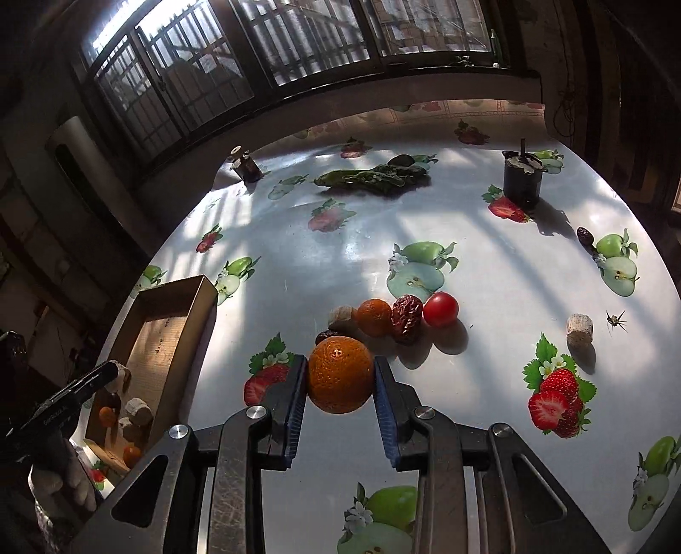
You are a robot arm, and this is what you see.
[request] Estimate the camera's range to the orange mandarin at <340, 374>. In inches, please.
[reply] I'd estimate 4.1 in.
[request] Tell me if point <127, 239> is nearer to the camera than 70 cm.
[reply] no
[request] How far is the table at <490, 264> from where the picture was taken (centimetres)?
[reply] About 24.6 cm from the camera.
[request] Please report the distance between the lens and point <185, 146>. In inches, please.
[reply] Point <185, 146> sits about 52.5 in away.
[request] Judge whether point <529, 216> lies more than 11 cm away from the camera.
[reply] yes
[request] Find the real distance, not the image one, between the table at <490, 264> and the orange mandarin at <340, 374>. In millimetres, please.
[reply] That's roughly 226 mm.
